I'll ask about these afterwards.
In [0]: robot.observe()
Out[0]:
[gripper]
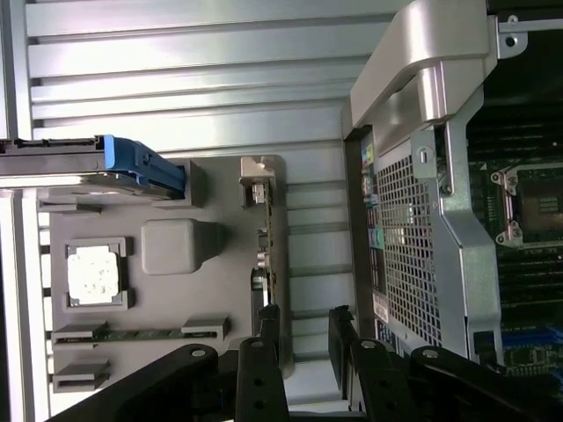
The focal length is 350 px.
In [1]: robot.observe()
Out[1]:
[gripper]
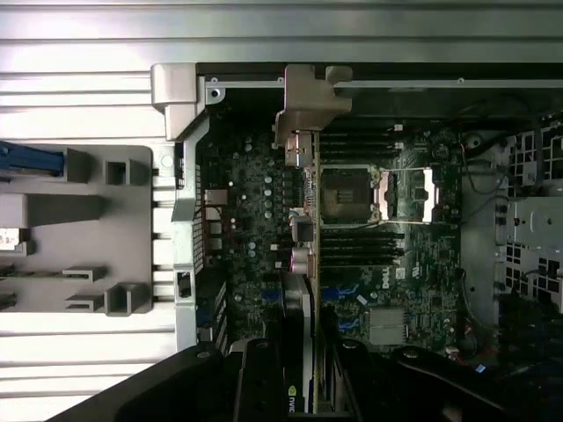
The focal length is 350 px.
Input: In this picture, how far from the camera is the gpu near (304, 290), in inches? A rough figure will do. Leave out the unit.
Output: 6
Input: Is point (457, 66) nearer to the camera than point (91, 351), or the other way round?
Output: point (457, 66)
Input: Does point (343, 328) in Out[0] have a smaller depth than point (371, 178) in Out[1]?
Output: Yes
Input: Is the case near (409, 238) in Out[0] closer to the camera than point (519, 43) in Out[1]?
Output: Yes
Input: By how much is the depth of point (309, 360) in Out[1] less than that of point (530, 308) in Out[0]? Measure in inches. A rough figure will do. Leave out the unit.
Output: 7
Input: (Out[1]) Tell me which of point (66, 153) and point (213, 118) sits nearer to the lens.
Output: point (213, 118)
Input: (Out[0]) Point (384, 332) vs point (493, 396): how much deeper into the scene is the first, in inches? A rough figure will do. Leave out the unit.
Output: 9
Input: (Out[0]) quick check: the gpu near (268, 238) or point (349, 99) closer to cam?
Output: gpu near (268, 238)
